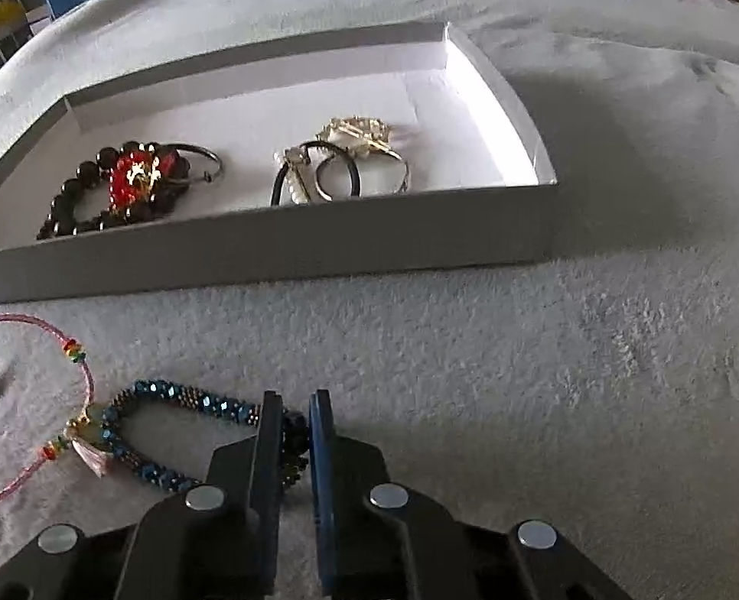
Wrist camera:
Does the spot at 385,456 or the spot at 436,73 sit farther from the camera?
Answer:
The spot at 436,73
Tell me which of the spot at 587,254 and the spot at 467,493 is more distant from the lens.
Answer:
The spot at 587,254
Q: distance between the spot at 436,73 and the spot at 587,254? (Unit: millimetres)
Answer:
176mm
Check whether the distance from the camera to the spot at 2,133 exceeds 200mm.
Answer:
Yes
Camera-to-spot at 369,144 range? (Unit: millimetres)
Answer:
227mm
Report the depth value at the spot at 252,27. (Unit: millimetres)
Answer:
429mm
